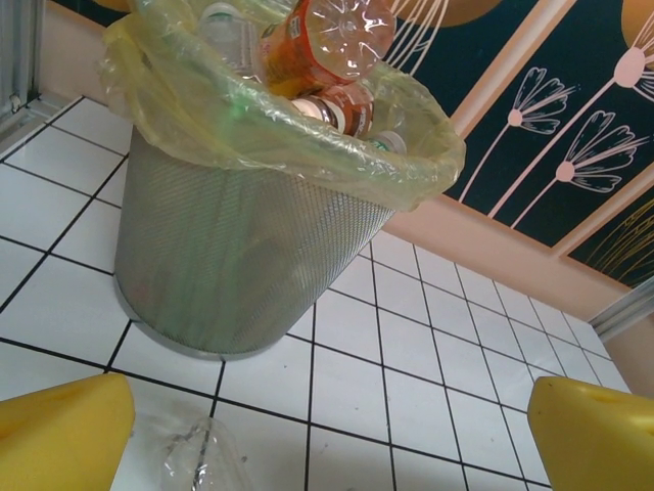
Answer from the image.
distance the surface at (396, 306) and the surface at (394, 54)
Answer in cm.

36.3 cm

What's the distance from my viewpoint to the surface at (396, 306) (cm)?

61.6 cm

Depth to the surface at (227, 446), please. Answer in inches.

14.1 in

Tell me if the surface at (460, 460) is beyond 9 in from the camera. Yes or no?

yes

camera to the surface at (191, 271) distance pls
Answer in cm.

32.5 cm

